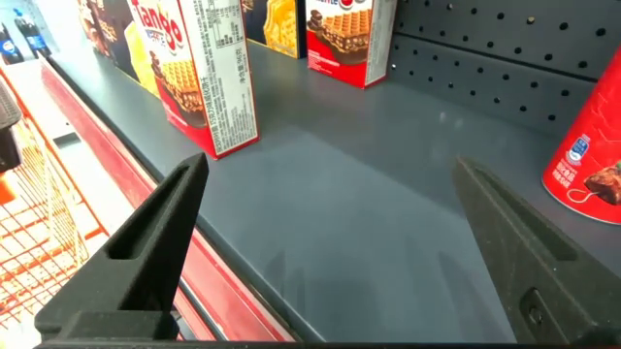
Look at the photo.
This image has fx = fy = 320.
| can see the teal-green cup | NO |
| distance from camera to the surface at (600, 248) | 23 cm |
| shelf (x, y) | (369, 213) |
